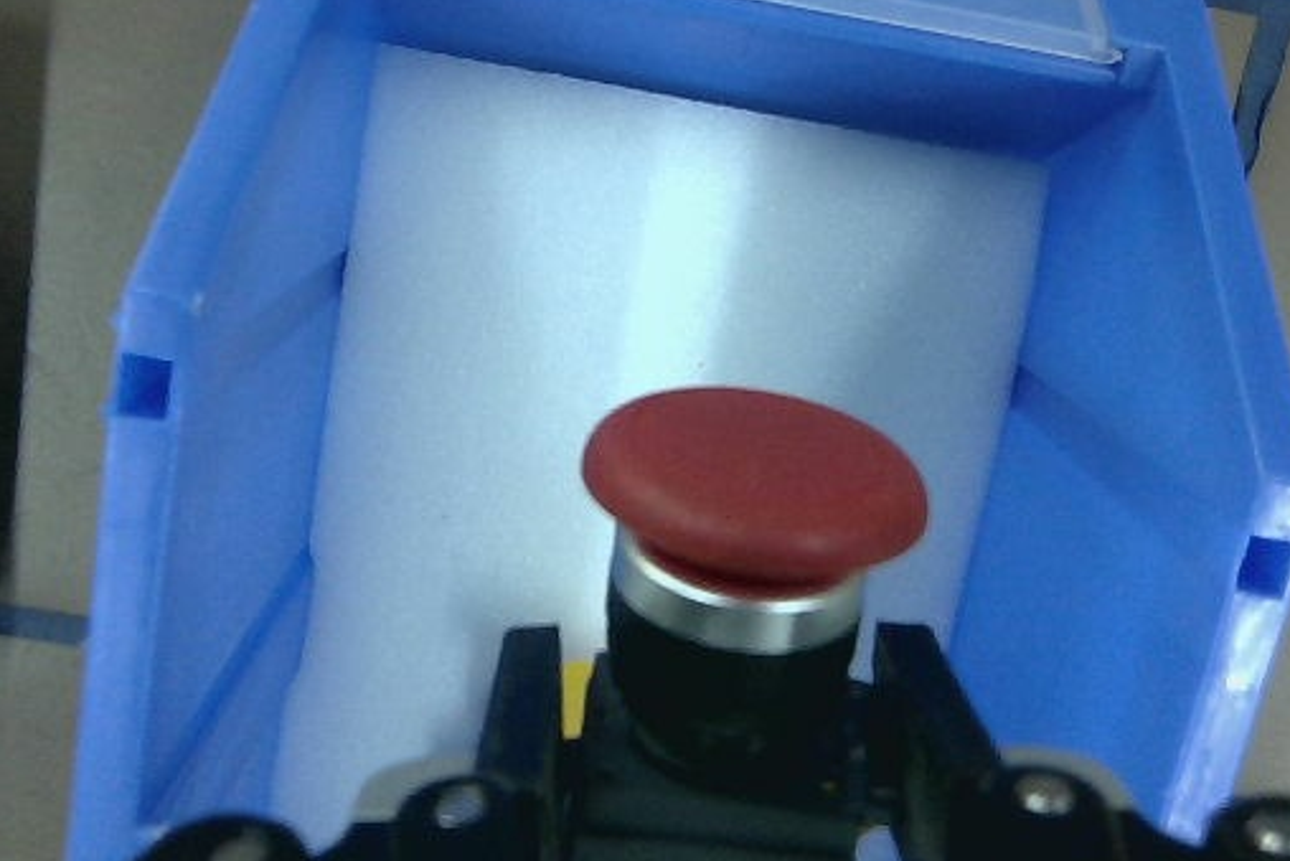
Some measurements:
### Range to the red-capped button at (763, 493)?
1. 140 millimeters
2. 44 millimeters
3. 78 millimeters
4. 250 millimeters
1

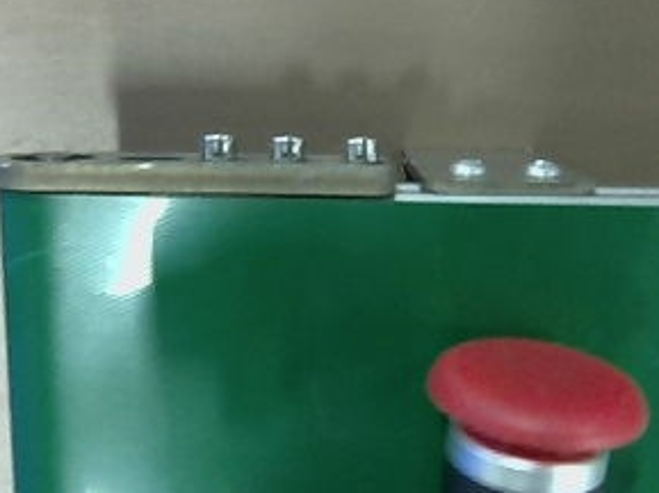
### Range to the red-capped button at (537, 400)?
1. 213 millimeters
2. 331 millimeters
1

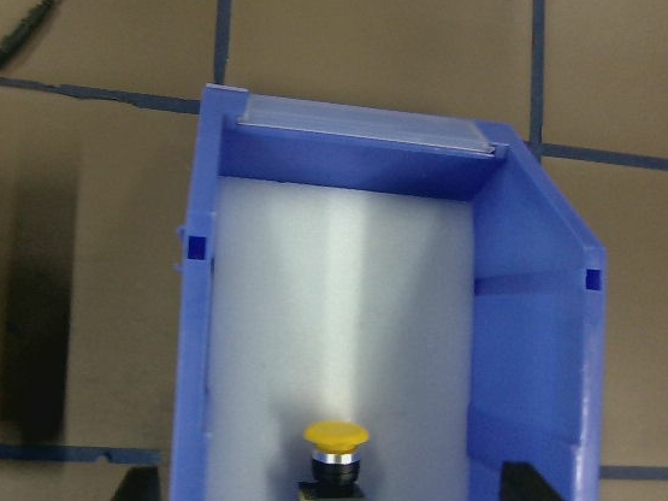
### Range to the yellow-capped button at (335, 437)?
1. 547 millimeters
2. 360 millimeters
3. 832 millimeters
2

